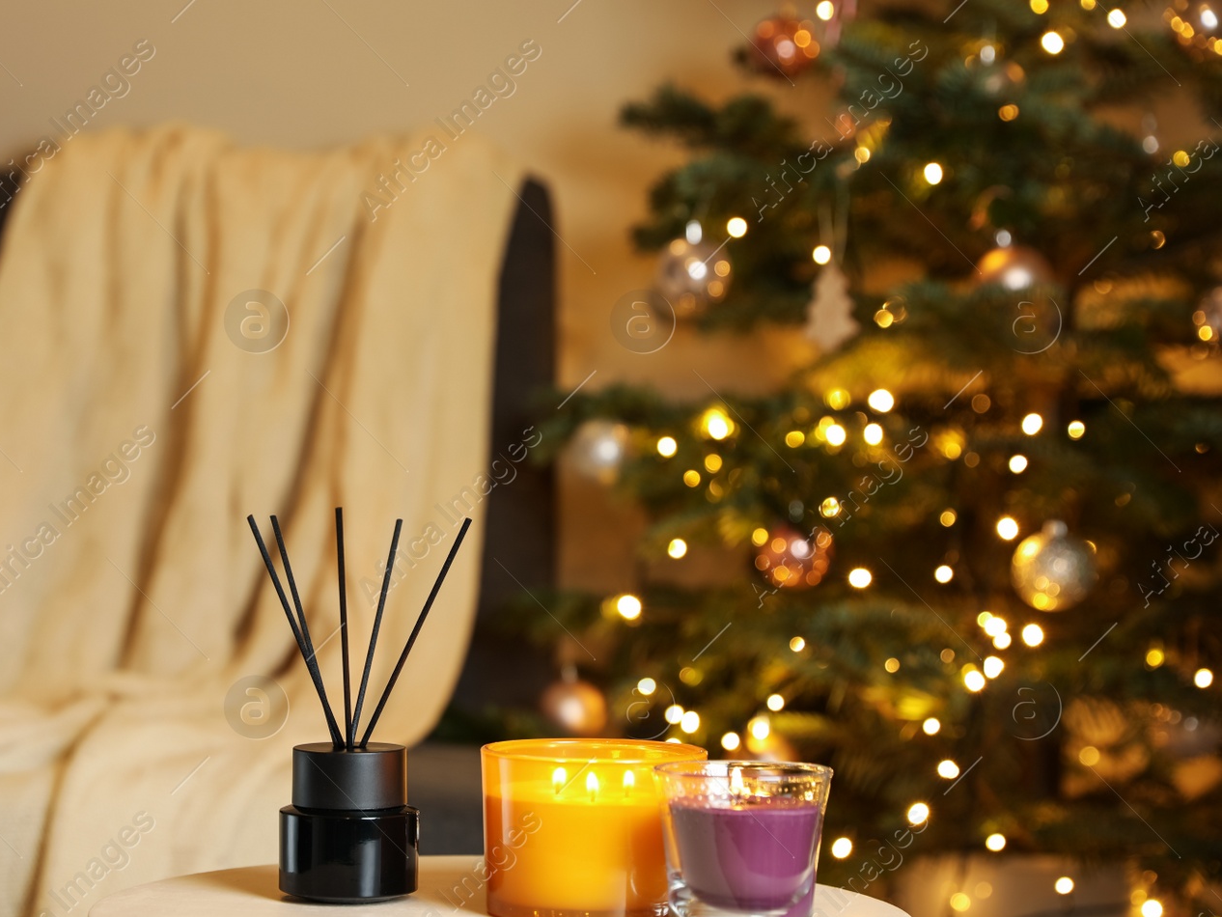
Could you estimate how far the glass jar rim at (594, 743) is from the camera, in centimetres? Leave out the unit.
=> 120.3
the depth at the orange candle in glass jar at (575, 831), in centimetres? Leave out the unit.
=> 112.2
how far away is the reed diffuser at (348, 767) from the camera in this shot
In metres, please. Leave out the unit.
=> 1.175
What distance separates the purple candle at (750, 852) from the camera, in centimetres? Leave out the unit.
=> 106.3
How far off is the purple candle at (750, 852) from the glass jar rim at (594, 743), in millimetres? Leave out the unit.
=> 162
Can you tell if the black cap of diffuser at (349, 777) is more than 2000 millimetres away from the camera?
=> No.
